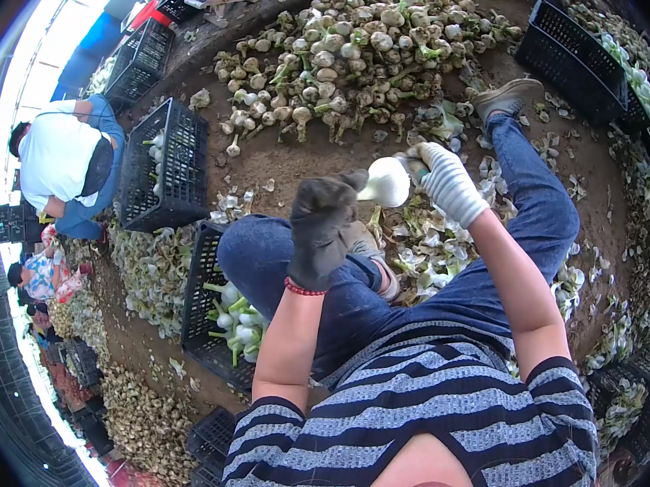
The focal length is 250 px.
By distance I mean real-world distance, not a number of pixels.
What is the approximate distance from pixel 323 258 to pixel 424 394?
19.9 cm

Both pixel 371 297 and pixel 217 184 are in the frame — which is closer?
pixel 371 297

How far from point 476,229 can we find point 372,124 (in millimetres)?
566

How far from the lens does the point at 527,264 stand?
25.0cm

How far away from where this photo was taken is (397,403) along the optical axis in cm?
21.4

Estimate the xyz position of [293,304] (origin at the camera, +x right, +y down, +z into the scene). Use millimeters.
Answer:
(-43, 83, 332)

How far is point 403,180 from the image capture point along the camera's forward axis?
29.7cm

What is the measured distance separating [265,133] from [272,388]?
81.6 cm

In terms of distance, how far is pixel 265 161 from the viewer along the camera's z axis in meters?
0.841

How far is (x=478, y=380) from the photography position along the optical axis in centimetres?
19.8

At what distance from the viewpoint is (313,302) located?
0.346 m

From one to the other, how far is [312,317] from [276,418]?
154mm

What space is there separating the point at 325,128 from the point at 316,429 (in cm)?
81.3

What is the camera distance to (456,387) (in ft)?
0.655

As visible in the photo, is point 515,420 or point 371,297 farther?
point 371,297

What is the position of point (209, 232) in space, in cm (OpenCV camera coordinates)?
(-32.8, -3.2, 65.6)

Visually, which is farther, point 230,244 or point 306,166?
point 306,166

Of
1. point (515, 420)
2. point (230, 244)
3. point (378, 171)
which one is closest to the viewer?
point (515, 420)

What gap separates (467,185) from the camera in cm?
29.2

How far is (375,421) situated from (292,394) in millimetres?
168

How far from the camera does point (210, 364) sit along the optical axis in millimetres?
668

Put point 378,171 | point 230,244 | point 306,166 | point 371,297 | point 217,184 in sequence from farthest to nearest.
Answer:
1. point 217,184
2. point 306,166
3. point 371,297
4. point 230,244
5. point 378,171

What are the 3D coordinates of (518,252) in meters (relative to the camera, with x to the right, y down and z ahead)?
(0.258, 0.011, 0.259)
